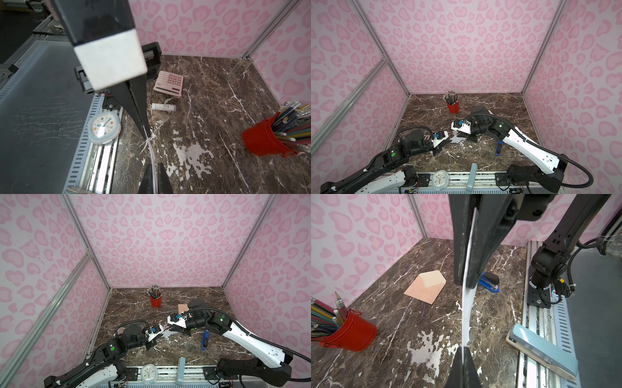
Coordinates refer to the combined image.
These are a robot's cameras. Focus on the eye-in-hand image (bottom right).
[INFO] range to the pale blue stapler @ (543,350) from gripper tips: 25.7 cm
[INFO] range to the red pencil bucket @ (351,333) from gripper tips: 40.0 cm
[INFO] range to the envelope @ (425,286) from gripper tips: 44.7 cm
